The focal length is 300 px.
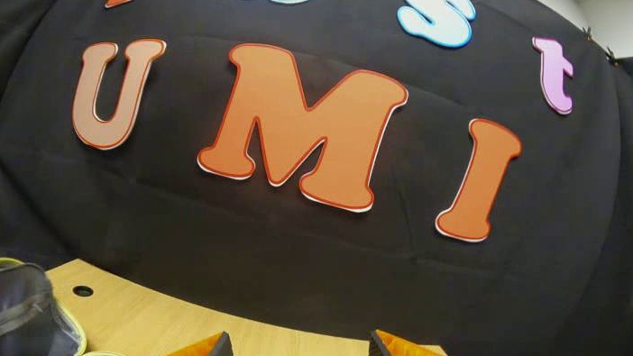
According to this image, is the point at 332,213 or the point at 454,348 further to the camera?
the point at 454,348

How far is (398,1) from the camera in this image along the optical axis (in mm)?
529

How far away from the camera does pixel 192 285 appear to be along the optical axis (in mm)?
595

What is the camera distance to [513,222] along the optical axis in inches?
22.72

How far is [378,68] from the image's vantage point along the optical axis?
0.540 m

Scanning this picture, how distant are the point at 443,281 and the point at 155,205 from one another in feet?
2.259

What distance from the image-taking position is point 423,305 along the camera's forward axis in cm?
60.1

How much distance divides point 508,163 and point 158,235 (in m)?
0.826

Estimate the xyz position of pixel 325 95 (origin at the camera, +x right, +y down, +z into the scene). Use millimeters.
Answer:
(18, -182, 537)

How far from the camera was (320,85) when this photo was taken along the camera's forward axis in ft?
1.761

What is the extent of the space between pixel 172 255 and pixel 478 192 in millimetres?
709

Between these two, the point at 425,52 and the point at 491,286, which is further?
the point at 491,286

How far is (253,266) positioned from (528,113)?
77.6 centimetres

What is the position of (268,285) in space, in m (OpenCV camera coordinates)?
(-0.106, 0.268, 0.594)

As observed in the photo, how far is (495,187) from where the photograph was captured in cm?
56.6

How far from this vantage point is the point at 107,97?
53.5 centimetres

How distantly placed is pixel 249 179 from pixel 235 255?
0.190 meters

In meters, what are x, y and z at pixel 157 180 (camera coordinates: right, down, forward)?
(-0.341, -0.001, 0.556)

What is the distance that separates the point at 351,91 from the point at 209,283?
564 mm

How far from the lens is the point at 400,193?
0.562 m

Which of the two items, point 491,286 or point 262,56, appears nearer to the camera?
point 262,56
